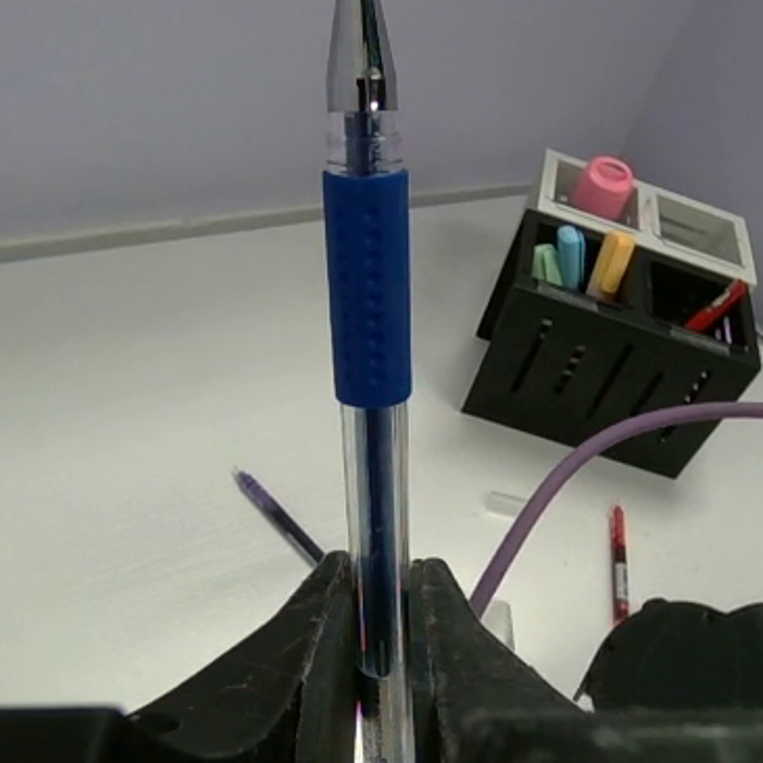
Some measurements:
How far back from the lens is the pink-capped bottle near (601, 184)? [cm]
Depth: 63.9 centimetres.
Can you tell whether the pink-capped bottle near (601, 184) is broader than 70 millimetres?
no
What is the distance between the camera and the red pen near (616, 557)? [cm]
59.0 centimetres, roughly.
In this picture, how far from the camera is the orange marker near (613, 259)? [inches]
Maybe 23.8 inches.
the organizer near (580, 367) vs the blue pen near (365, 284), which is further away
the organizer
